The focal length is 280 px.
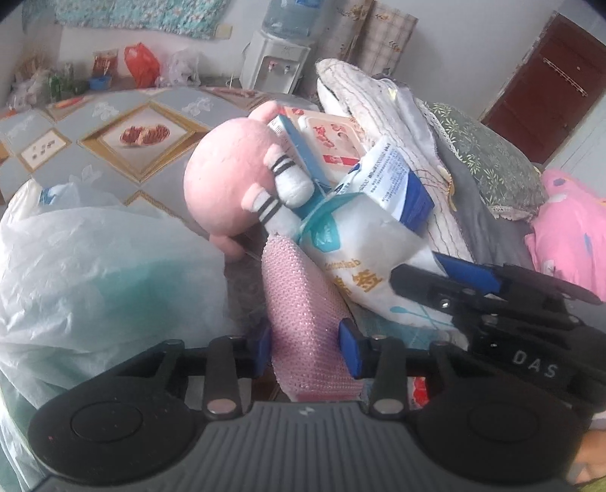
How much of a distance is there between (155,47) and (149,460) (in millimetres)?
1780

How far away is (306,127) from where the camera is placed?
0.282 meters

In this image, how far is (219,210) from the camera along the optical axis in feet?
0.632

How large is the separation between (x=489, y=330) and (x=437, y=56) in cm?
222.4

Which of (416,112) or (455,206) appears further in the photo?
(416,112)

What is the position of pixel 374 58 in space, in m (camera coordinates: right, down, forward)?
(0.409, -1.194, 1.363)

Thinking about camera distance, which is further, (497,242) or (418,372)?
(497,242)

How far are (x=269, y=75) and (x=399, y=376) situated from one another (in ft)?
5.334

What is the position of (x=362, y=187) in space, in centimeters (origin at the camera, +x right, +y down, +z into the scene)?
(4.5, -5.6, 21.6)

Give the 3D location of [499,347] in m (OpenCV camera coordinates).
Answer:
(0.076, 0.035, 0.088)

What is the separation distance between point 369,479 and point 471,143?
552 mm

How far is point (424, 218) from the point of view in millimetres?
241

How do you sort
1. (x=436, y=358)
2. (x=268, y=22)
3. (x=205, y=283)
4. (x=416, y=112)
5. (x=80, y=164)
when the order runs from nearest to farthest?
1. (x=436, y=358)
2. (x=205, y=283)
3. (x=80, y=164)
4. (x=416, y=112)
5. (x=268, y=22)

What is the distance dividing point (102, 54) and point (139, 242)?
178.0 cm

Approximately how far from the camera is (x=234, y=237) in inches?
9.09

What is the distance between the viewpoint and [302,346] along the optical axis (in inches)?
4.74

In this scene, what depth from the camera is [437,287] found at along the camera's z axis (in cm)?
12.4

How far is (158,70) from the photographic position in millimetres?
1145

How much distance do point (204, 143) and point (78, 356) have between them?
0.561 ft

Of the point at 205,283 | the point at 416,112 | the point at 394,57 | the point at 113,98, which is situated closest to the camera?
the point at 205,283

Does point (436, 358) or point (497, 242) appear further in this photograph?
point (497, 242)

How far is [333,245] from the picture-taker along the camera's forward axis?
0.155 meters

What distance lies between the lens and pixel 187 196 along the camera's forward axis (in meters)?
0.200
